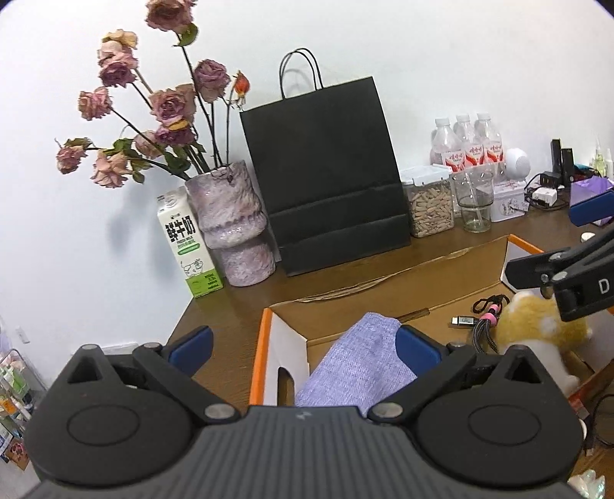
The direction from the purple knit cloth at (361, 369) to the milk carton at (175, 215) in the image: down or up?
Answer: up
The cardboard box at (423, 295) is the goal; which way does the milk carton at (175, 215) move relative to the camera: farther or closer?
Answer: closer
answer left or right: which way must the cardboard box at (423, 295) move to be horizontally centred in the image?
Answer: left
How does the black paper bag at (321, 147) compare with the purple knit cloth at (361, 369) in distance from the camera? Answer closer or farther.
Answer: farther
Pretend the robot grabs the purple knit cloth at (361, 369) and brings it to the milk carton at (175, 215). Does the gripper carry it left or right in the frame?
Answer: left
